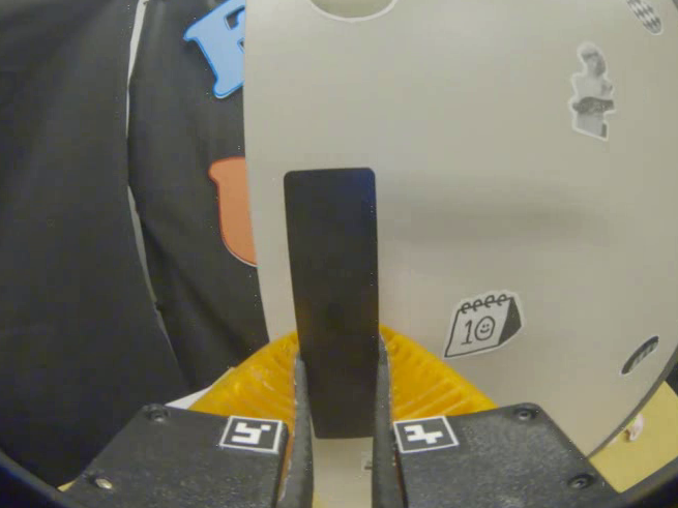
Determine whether the black handle near (334, 288) is narrower than 2 centimeters. No
Find the depth of the black handle near (334, 288). Answer in centimeters. Reply in plain English. The black handle near (334, 288) sits 11.7 centimeters from the camera.
